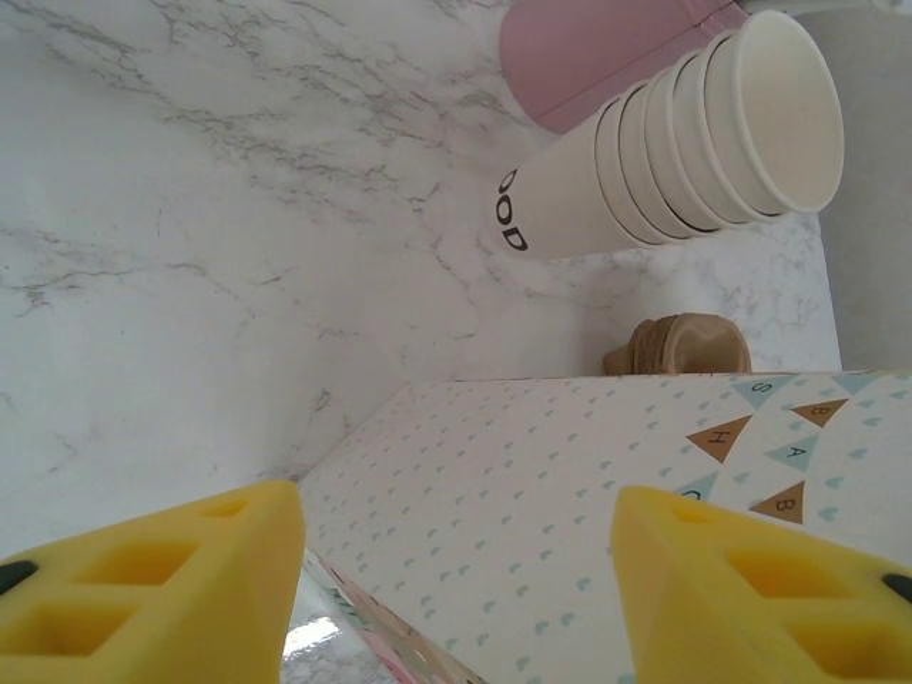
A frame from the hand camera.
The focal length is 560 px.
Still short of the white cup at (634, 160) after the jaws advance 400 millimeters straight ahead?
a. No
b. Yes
a
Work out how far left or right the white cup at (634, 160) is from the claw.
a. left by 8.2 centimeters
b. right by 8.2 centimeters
b
